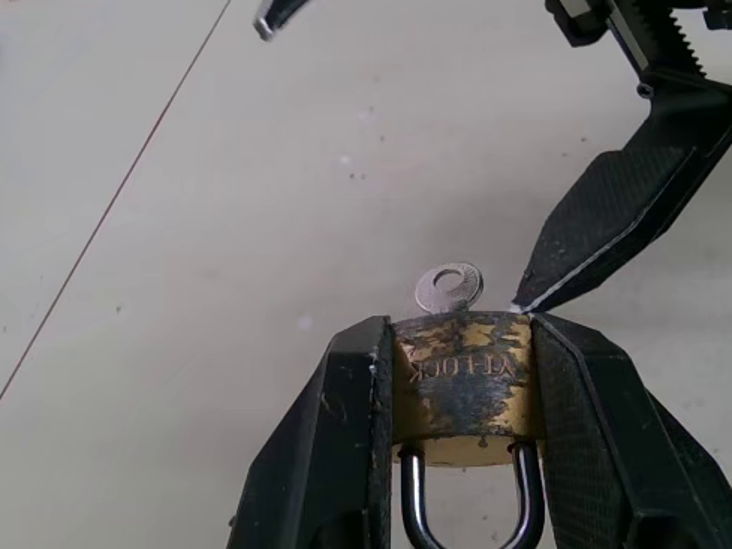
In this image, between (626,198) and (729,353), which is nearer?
(626,198)

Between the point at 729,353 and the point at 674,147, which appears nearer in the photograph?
the point at 674,147

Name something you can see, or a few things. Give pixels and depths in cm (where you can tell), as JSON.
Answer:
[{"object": "brass padlock", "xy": [461, 385], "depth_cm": 8.9}, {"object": "silvery shackle", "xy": [473, 536]}, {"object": "key", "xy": [449, 289], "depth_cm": 10.7}]

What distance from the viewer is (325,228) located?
0.23 meters

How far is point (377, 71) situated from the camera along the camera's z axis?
0.956ft

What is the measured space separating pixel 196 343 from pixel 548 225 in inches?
5.02

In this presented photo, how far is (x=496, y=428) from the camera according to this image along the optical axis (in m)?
0.08

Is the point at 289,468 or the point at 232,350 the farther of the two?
the point at 232,350

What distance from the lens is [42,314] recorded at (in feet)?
0.71

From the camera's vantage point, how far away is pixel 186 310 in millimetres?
211

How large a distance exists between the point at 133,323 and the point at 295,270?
5.9 centimetres

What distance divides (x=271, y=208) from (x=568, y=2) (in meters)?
0.14

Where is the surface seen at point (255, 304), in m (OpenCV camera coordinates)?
(-0.039, 0.011, 0.211)

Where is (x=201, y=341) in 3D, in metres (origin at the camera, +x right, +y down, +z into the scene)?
(-0.055, 0.023, 0.202)

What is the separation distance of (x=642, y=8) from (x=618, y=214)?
50 millimetres

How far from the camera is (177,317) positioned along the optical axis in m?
0.21

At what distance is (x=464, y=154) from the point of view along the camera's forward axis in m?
0.25

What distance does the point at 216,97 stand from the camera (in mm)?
289
